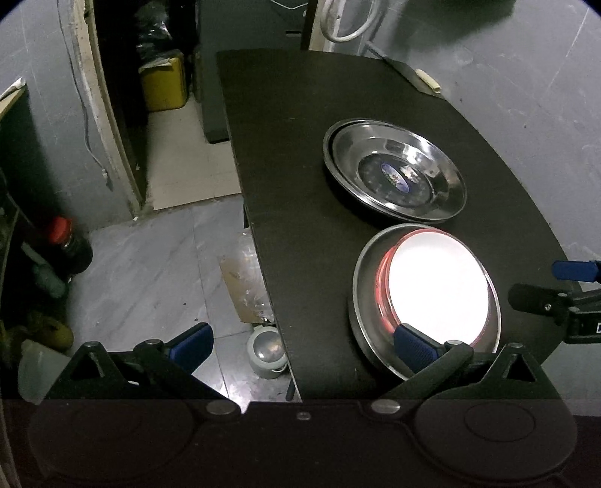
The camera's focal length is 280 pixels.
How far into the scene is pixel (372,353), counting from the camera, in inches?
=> The distance from the camera to pixel (372,353) is 6.5 in.
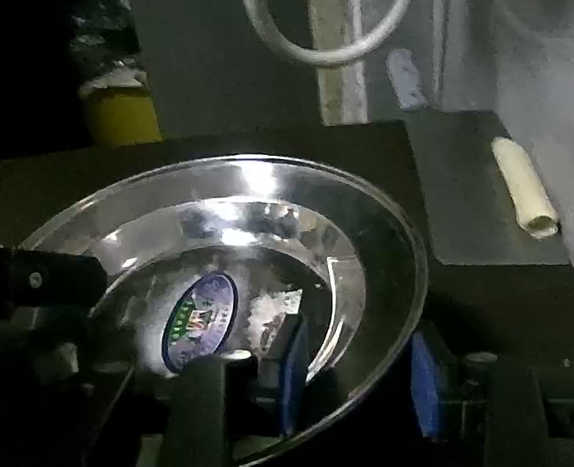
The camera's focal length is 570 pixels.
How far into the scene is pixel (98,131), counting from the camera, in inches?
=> The distance from the camera to pixel (98,131) is 67.1 in.
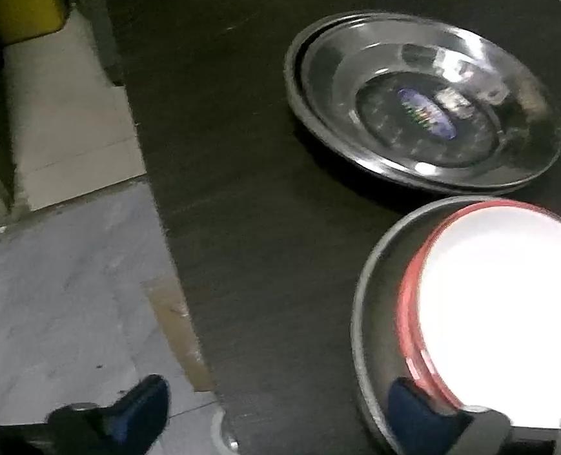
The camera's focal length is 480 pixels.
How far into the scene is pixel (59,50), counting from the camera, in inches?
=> The distance from the camera to pixel (59,50) is 60.7 in.
